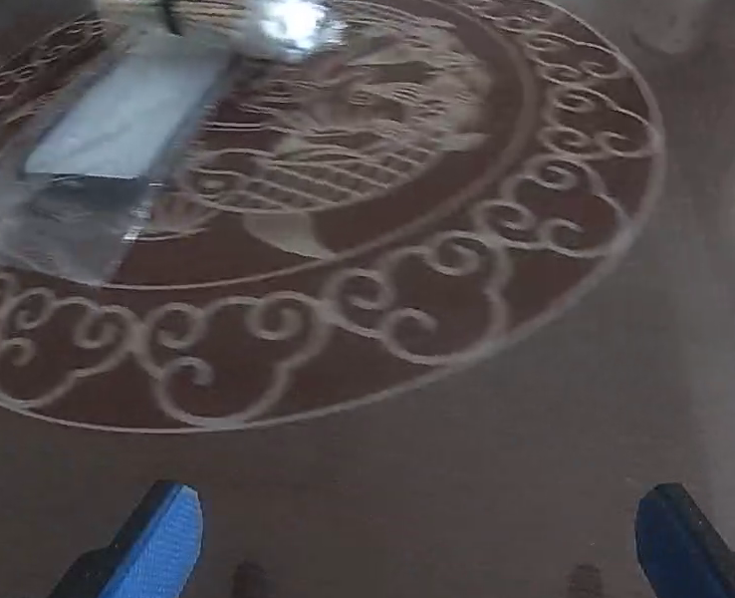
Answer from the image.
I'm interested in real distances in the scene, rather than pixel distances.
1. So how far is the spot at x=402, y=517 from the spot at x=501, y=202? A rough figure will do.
4 inches.
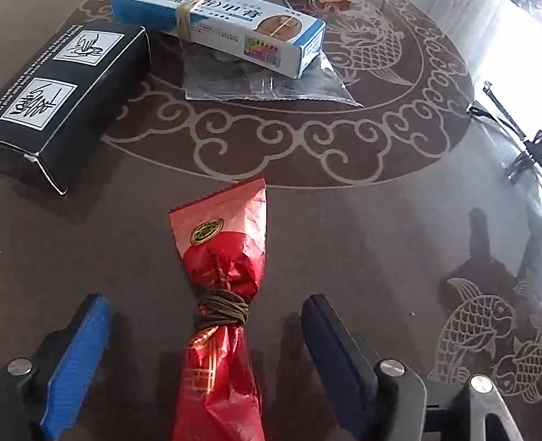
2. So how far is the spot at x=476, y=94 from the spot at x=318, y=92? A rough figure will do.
6 inches.
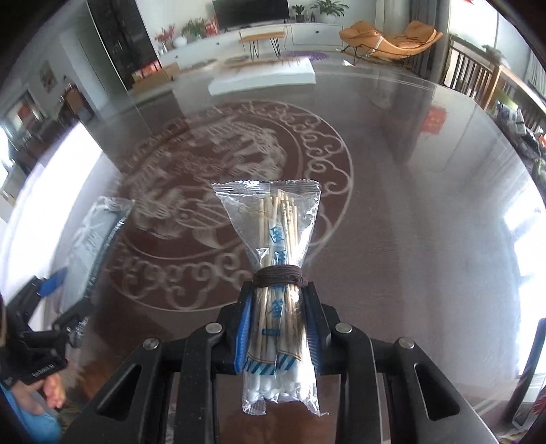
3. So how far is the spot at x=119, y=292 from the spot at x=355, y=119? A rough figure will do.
14 inches.
